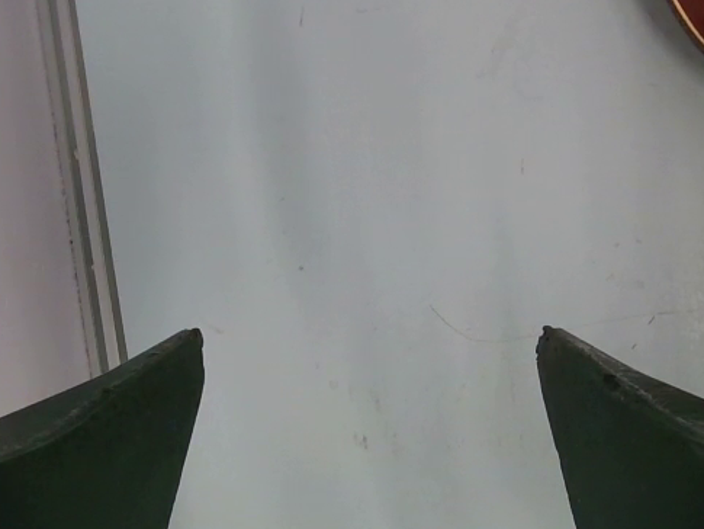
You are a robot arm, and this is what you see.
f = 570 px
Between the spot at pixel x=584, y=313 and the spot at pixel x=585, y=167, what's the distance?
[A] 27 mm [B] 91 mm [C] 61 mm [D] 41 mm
[B]
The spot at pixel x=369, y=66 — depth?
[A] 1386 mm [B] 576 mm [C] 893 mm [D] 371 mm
[D]
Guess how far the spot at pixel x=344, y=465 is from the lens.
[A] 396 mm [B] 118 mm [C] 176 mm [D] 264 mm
[A]
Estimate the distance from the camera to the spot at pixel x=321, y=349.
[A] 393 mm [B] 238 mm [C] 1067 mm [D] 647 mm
[A]
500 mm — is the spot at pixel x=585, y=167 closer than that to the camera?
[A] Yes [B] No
[A]
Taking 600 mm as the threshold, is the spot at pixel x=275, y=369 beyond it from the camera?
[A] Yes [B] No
[B]
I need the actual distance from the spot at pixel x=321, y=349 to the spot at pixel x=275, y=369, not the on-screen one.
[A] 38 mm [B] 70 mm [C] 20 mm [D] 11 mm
[A]
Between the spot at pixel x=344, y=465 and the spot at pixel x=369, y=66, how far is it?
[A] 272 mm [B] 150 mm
[A]
